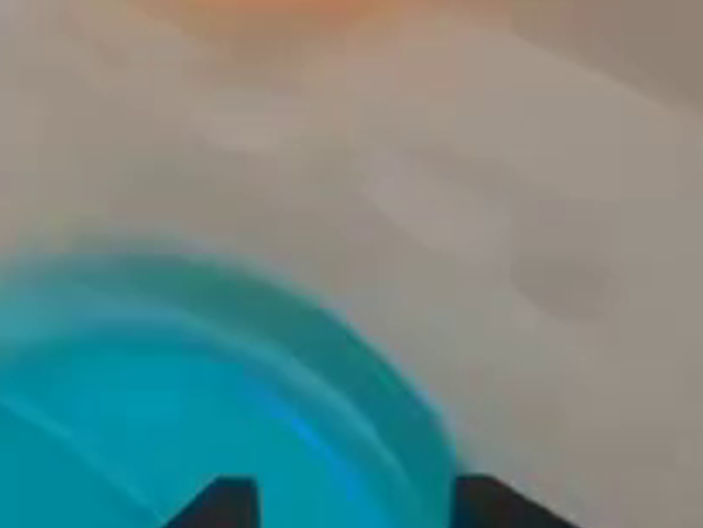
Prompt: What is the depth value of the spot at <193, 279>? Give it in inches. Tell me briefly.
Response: The spot at <193, 279> sits 8.8 in from the camera.

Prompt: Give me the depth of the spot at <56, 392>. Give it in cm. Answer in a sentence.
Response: The z-distance from the camera to the spot at <56, 392> is 21.9 cm.

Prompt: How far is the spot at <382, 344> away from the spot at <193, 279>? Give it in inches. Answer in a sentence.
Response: A straight line from the spot at <382, 344> to the spot at <193, 279> would be 1.6 in long.

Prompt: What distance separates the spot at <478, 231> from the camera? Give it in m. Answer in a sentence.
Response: The spot at <478, 231> lies at roughly 0.217 m from the camera.

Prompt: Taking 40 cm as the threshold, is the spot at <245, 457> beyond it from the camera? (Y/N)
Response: N

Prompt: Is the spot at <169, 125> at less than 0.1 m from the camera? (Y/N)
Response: N

